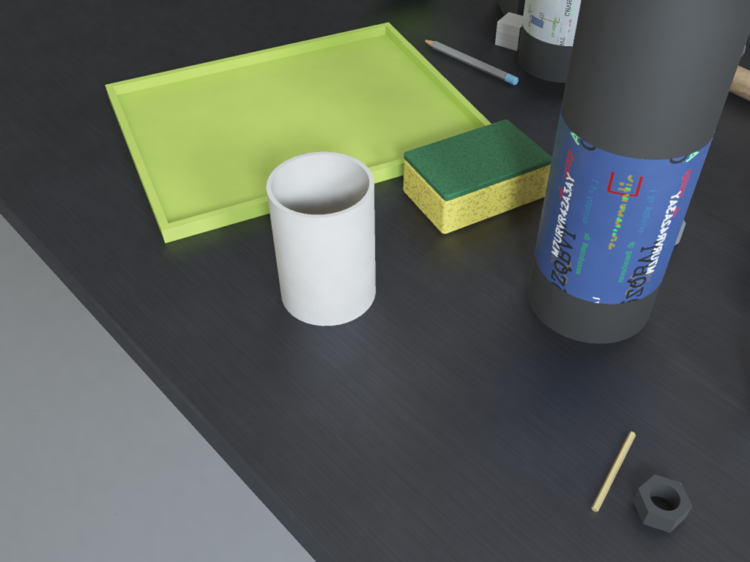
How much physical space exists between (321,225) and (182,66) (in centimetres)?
41.5

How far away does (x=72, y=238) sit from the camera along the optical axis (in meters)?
0.616

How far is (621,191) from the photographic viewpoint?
44.1 cm

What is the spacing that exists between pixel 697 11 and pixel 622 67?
0.043m

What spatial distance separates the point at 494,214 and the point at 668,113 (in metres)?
0.234

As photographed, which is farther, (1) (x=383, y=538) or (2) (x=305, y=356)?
(2) (x=305, y=356)

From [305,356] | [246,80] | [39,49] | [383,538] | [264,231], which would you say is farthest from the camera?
[39,49]

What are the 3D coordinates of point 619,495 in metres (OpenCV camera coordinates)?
(0.143, 0.126, 0.449)

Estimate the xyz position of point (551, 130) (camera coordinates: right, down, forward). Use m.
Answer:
(0.165, -0.140, 0.718)

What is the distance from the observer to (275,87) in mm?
772

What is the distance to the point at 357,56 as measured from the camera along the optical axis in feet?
2.672

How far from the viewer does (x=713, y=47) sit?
0.378 meters

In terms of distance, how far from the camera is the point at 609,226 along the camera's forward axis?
0.460 m

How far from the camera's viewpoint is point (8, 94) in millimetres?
774

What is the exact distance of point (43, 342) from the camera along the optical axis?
1.769 m

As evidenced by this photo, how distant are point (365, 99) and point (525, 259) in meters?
0.259

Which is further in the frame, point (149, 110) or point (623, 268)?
point (149, 110)
